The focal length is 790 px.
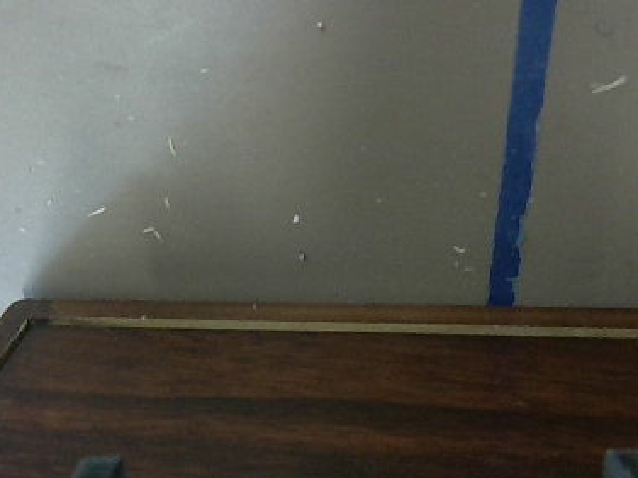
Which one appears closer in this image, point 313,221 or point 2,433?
point 2,433

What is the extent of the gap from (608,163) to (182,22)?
0.138 meters

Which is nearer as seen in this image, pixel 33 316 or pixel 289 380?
pixel 289 380

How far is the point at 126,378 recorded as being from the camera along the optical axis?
0.848 feet

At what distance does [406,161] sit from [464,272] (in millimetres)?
46

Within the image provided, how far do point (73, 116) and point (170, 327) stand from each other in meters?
0.080

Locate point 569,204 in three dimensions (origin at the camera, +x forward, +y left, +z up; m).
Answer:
(0.257, -0.080, 0.011)

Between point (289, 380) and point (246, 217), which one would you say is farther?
point (246, 217)

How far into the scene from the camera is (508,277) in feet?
0.896

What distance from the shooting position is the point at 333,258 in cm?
27.8

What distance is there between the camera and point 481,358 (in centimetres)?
25.8

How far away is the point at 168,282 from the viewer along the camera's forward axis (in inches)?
11.51

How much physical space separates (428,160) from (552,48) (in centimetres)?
5.0

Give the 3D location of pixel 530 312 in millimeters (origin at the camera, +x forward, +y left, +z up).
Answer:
(275, -73, -26)

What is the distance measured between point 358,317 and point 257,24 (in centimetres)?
10.5

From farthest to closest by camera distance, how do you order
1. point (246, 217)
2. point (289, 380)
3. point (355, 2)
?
point (246, 217)
point (289, 380)
point (355, 2)

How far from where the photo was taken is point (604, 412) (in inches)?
9.20

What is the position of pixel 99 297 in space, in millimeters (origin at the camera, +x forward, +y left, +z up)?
(300, 84, -22)

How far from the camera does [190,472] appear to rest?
0.222 metres

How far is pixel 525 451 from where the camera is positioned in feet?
0.731

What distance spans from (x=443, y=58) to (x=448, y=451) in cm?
11.5

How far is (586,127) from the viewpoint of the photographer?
24.3 centimetres

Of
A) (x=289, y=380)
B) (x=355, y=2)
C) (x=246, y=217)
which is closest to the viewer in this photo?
(x=355, y=2)
